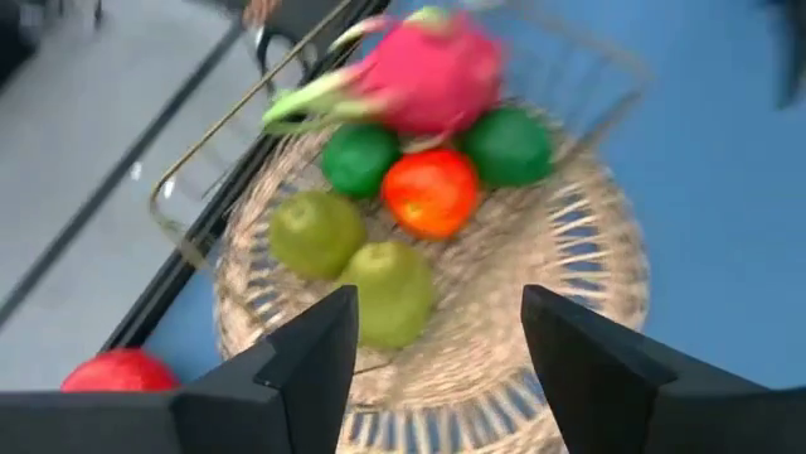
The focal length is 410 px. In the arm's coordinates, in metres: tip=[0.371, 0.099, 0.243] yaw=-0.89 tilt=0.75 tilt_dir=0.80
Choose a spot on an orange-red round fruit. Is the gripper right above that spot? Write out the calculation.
Orange-red round fruit: at (430, 191)
Spot straight below the gripper: (451, 368)
Error right in the image ≈ -0.011 m
Error up in the image ≈ 0.125 m
Image right, in the arm's axes = (cos(yaw), sin(yaw)) = (cos(-0.89), sin(-0.89)) = (0.629, -0.777)
Image up, in the arm's axes = (-sin(yaw), cos(yaw)) = (0.777, 0.629)
Move = error right × image right + error up × image up = -0.011 × (0.629, -0.777) + 0.125 × (0.777, 0.629) = (0.090, 0.087) m
Goal = tip + move = (0.371, 0.099) + (0.090, 0.087) = (0.461, 0.186) m
Length of the move = √(0.090² + 0.087²) = 0.125 m
Lined up (within 0.02 m)? 0.125 ≥ 0.02, so no
